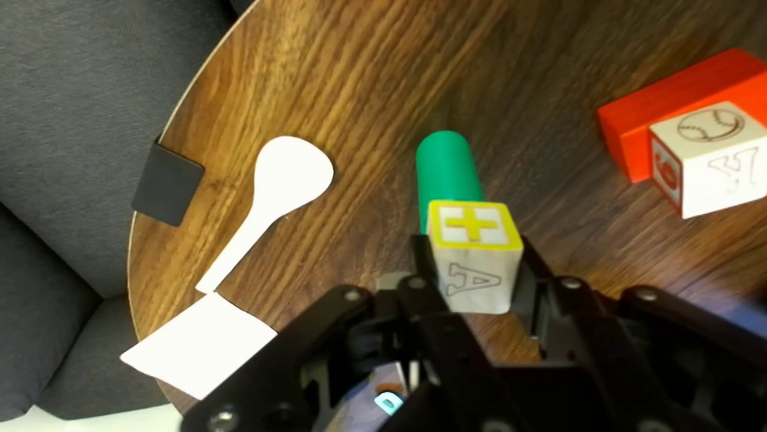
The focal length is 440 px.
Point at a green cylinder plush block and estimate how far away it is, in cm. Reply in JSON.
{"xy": [447, 168], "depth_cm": 19.4}
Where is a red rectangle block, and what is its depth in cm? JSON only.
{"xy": [677, 99], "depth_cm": 18.6}
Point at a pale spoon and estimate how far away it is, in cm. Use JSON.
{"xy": [288, 174], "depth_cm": 22.7}
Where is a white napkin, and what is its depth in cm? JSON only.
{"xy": [200, 344], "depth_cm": 33.3}
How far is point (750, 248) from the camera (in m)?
0.266
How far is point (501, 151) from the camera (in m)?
0.227
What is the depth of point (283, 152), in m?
0.219
